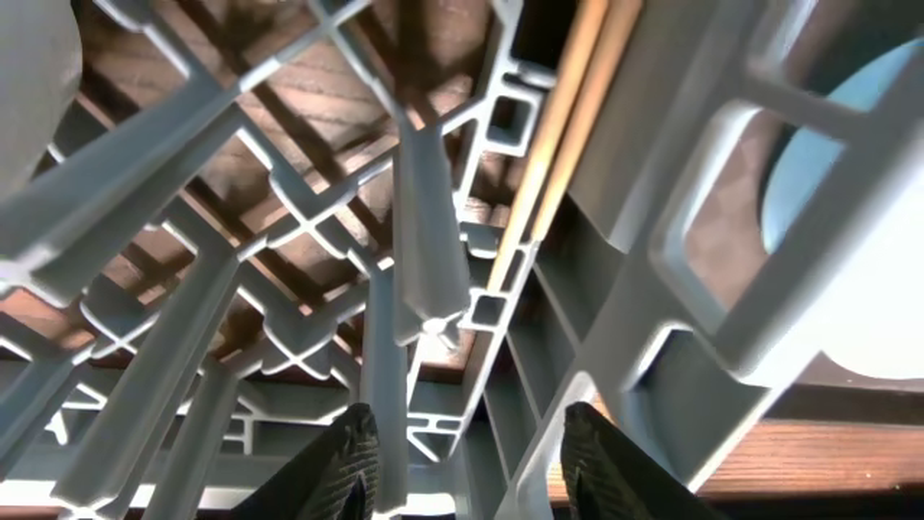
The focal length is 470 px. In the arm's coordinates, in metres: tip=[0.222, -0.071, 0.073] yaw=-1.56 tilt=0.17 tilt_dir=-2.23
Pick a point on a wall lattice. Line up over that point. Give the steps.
Wall lattice: at (579, 289)
Where the gripper would land: (430, 227)
Error right in the picture ≈ 0.044 m
Error up in the picture ≈ -0.006 m
Picture right, in the arm's axes = (cos(yaw), sin(yaw)) = (cos(-1.56), sin(-1.56)) = (0.011, -1.000)
Picture up, in the arm's axes = (-sin(yaw), cos(yaw)) = (1.000, 0.011)
Move = error right * picture right + error up * picture up = 0.044 * (0.011, -1.000) + (-0.006) * (1.000, 0.011) = (-0.006, -0.044) m
Target = tip + move = (0.222, -0.071) + (-0.006, -0.044) = (0.216, -0.115) m
Length of the move = sqrt((-0.006)^2 + (-0.044)^2) = 0.044 m
Lined up before moving (within 0.02 m)? 0.044 >= 0.02, so no
